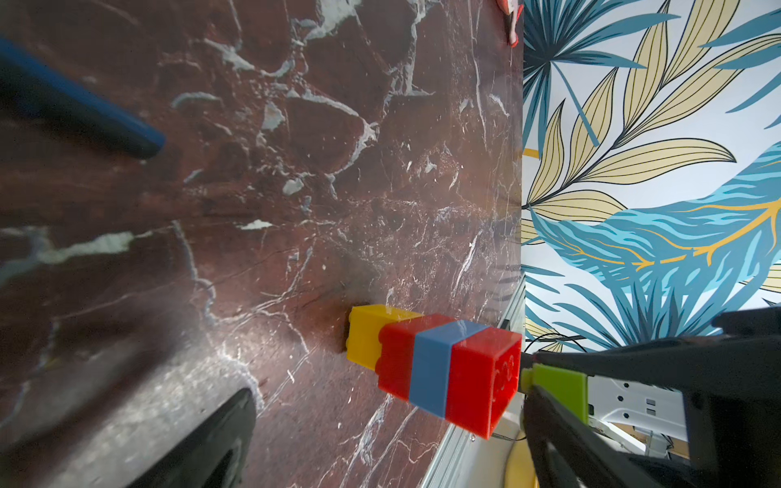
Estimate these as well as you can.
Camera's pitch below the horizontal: 35°
